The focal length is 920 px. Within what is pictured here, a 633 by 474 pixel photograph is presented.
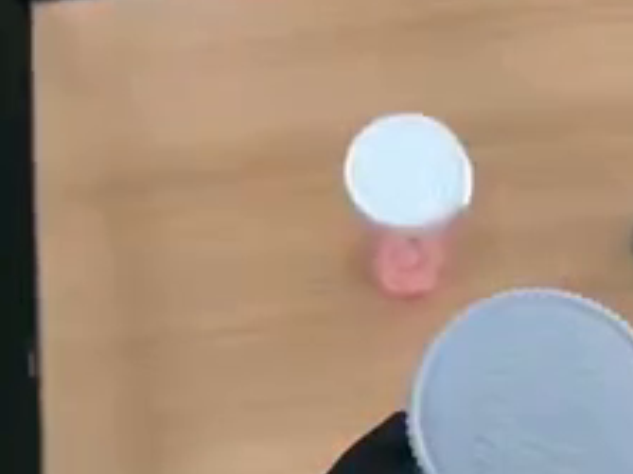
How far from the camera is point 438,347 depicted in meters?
0.091

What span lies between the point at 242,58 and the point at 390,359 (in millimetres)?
99

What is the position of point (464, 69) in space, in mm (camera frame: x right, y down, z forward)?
(44, -49, 270)

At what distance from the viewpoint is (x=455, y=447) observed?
0.086m

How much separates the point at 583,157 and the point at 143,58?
5.10 inches

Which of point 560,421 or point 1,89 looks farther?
point 1,89

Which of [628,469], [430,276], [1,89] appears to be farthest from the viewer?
[1,89]

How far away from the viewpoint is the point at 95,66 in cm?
28.1

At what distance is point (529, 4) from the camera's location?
0.276 meters

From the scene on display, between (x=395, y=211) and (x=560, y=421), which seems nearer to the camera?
(x=560, y=421)

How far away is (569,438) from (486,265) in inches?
6.57

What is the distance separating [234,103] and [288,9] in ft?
0.111

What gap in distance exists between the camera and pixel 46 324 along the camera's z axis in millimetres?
256

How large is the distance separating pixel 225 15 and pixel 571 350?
21.5 cm

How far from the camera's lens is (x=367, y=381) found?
24.1cm

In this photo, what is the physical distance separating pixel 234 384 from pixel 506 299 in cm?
16.1

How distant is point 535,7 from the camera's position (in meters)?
0.276

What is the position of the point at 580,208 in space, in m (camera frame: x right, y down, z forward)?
(0.074, -0.008, 0.252)

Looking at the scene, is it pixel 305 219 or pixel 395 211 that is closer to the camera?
pixel 395 211

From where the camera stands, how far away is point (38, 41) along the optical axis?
28.6 centimetres

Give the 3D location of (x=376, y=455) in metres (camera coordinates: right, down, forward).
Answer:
(0.006, 0.022, 0.092)

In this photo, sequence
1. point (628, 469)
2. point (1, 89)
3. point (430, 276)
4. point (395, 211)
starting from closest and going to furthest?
point (628, 469)
point (395, 211)
point (430, 276)
point (1, 89)

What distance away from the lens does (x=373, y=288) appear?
0.821ft
